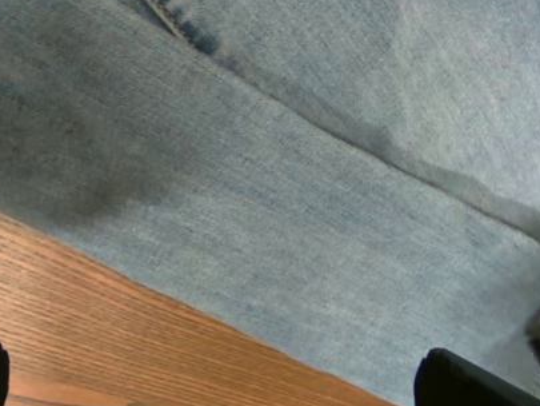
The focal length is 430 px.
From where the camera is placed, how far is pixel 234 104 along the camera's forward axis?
17.7cm

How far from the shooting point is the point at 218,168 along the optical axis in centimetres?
18.7

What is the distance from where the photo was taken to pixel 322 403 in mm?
301

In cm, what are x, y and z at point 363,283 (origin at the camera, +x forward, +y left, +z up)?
(25.8, -5.3, -4.7)

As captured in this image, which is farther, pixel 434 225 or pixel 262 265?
pixel 434 225

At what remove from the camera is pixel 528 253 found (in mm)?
301

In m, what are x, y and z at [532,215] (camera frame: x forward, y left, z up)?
(0.289, -0.161, -0.008)

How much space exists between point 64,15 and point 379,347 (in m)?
0.262

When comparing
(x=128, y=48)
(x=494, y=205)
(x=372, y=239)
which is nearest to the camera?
(x=128, y=48)

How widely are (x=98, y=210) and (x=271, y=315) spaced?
11.6cm

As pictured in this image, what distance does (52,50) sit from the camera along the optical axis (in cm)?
14.0

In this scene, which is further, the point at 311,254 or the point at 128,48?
the point at 311,254

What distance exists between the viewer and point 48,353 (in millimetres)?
195

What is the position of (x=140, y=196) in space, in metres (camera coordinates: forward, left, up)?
(0.178, 0.055, 0.003)

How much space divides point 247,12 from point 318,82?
4.3 centimetres

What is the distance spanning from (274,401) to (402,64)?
212 millimetres

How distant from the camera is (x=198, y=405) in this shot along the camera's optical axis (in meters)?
0.253

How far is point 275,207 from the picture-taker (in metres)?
0.209

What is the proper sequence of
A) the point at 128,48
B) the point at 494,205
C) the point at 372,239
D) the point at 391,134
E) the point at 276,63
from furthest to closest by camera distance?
the point at 494,205 > the point at 372,239 > the point at 391,134 > the point at 276,63 > the point at 128,48

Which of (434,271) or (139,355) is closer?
(139,355)

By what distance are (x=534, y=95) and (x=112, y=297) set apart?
0.773ft

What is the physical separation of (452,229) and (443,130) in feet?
0.212

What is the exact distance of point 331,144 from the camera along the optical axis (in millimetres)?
205
